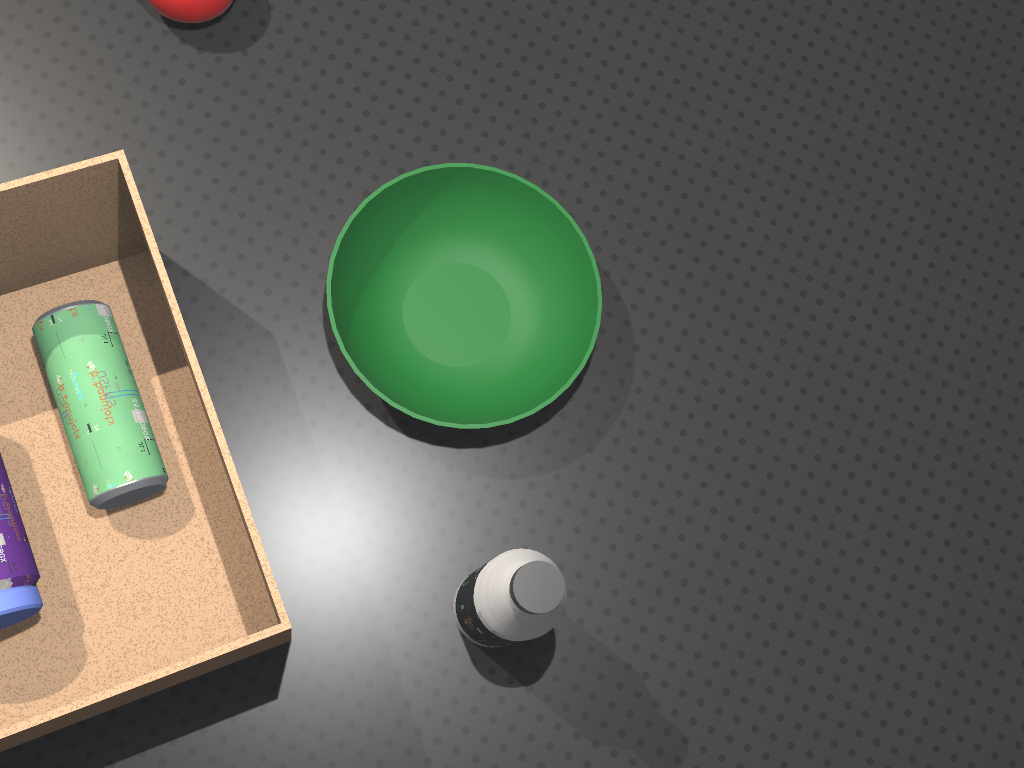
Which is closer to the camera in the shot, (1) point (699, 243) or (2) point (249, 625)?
(2) point (249, 625)

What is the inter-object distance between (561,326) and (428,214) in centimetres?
12.8

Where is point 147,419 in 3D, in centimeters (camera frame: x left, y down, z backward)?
(24.5, 2.4, -86.4)

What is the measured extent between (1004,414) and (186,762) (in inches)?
26.07

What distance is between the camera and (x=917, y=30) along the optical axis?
107.9 centimetres

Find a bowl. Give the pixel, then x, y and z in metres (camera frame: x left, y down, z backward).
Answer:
(464, 295), at (0.035, -0.066, -0.954)

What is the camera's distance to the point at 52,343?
84.9 cm

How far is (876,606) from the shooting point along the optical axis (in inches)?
37.59

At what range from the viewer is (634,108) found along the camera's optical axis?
3.339 feet

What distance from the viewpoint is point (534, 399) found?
0.905m

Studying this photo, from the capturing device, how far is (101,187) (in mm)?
793

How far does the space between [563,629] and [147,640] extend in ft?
0.936

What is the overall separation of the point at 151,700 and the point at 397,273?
1.126 ft

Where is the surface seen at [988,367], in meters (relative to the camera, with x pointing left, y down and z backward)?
(-0.377, -0.013, -1.016)

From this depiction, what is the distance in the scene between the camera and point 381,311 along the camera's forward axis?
36.85 inches

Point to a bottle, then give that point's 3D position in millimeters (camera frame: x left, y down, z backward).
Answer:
[510, 599], at (1, 126, -754)

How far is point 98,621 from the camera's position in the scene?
0.859m

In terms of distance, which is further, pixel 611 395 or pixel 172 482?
pixel 611 395

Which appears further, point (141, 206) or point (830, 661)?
point (830, 661)
